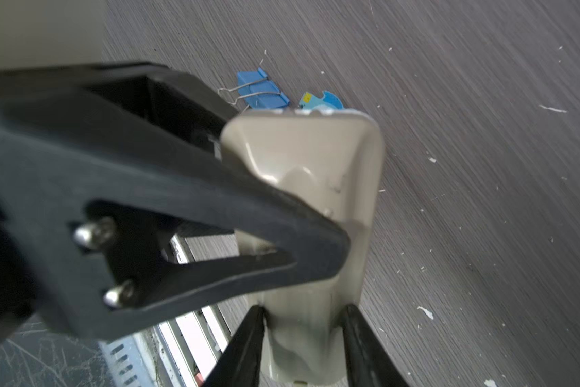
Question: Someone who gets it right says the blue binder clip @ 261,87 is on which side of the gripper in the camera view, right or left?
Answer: Left

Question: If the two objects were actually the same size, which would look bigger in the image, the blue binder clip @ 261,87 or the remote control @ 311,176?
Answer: The remote control

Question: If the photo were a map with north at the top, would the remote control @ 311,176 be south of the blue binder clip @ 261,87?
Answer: Yes

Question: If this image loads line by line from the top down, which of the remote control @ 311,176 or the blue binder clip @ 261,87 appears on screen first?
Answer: The blue binder clip

